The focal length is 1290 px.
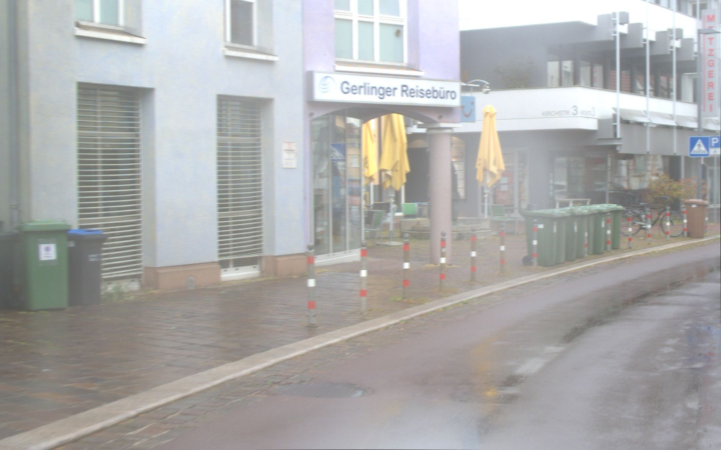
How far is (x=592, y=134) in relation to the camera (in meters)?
43.8

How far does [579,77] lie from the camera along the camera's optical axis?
4734cm

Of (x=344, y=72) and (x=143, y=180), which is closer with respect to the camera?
(x=143, y=180)

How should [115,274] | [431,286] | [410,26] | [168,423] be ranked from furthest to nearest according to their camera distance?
[410,26]
[431,286]
[115,274]
[168,423]

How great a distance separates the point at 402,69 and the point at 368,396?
533 inches

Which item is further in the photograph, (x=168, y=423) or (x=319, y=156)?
(x=319, y=156)

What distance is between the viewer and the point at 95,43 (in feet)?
54.1

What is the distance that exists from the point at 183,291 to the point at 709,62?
3736 centimetres

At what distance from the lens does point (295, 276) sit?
20567mm

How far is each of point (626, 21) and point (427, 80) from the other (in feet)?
75.6

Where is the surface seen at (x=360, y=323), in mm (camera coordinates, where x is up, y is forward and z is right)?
(-1128, 14189, 24)

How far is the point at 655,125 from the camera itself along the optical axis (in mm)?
45378

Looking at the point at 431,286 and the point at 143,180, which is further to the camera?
the point at 431,286

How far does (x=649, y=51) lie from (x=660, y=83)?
11.7 feet

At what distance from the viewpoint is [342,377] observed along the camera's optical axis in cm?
1066

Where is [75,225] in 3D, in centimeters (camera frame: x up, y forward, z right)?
(-6, 1516, -333)

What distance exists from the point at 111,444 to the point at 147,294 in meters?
9.07

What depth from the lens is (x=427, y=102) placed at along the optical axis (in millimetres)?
22917

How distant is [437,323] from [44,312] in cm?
456

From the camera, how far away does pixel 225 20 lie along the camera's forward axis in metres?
18.8

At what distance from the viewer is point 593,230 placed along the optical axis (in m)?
27.2

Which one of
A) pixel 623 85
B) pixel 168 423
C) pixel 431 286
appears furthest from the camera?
pixel 623 85

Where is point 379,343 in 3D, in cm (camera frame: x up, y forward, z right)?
(-123, 1298, 22)
